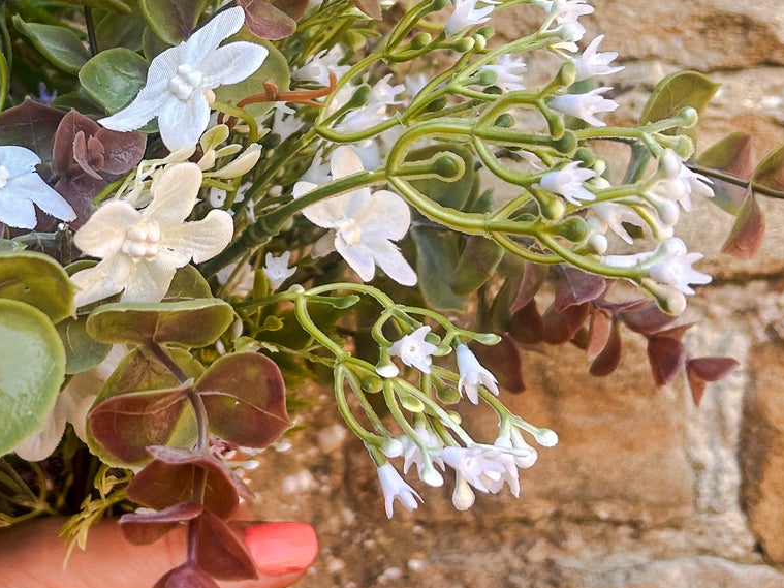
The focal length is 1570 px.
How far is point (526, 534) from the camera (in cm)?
45.5
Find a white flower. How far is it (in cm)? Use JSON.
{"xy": [150, 240], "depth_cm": 28.9}
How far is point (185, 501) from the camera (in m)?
0.301
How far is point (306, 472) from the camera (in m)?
0.457
